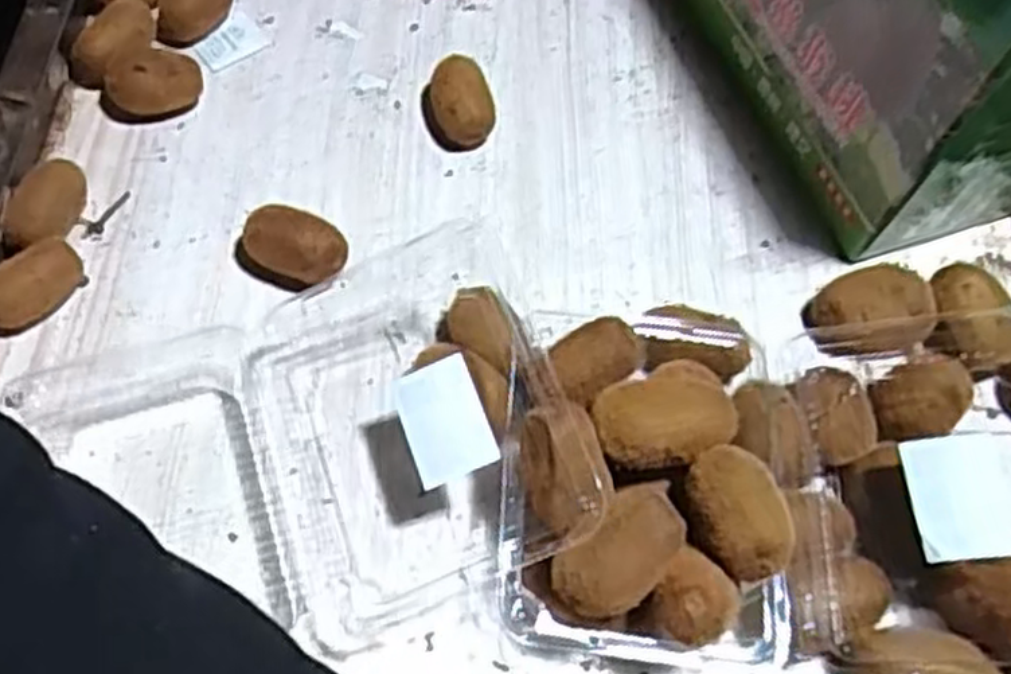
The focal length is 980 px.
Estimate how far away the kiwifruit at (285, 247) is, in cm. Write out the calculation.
Edges: (241, 229), (344, 267)
Actual size ≈ 6.6 cm
Apparent size = √((344 - 241)² + (267 - 229)²) = 110 px
Depth = focal length · actual size / apparent size = 980 · 6.6 / 110 = 58.8 cm
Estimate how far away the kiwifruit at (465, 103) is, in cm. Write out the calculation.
Edges: (460, 54), (460, 152)
Actual size ≈ 6.5 cm
Apparent size = 152 - 54 = 98 px
Depth = focal length · actual size / apparent size = 980 · 6.5 / 98 = 65.0 cm
